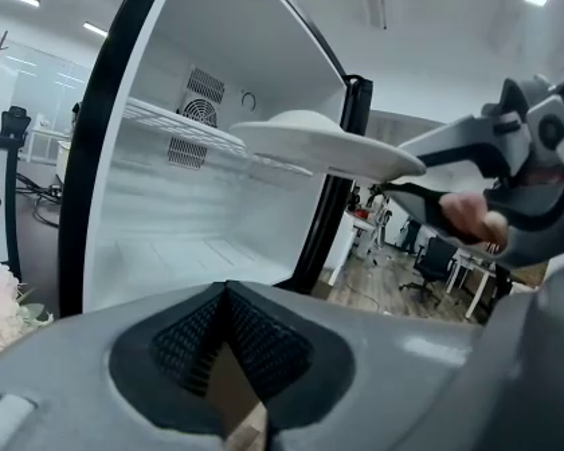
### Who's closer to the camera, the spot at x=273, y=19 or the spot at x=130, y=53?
the spot at x=130, y=53

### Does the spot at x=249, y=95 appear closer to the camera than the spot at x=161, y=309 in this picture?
no

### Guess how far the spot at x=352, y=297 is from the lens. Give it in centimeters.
241.6 cm

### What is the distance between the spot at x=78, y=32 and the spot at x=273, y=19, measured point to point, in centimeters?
473.7 cm

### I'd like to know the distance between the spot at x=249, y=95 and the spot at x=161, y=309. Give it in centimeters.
49.0 cm

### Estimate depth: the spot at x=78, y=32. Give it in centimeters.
134.6 cm

